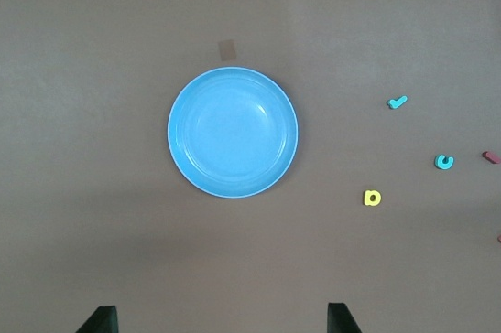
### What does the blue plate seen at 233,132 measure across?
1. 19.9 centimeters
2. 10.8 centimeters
1. 19.9 centimeters

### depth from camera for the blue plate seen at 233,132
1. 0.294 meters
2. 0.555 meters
2. 0.555 meters

